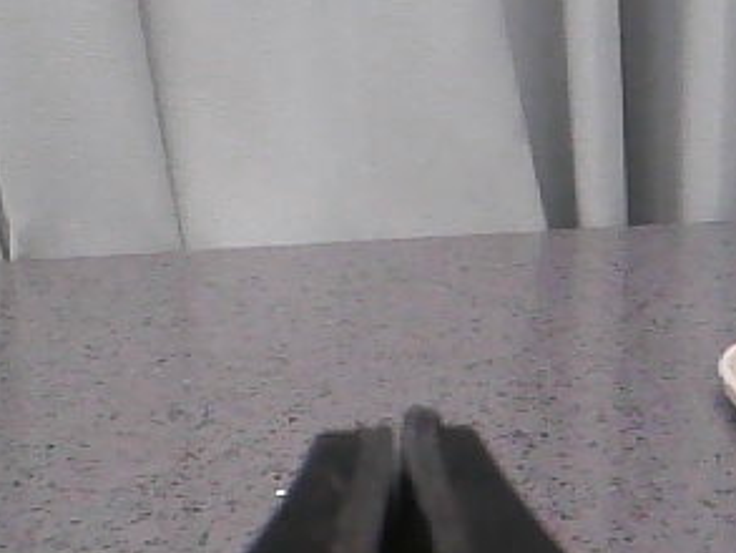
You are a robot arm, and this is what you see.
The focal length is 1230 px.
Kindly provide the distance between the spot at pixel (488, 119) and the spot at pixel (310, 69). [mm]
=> Around 94 mm.
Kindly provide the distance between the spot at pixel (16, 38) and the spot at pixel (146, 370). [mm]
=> Around 202 mm.
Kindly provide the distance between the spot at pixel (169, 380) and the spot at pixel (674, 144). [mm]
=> Around 318 mm.
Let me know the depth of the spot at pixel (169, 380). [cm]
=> I'd say 47.1 cm.
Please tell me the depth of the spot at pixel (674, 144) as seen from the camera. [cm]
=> Depth: 65.1 cm.
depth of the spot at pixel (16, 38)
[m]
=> 0.591 m, roughly.
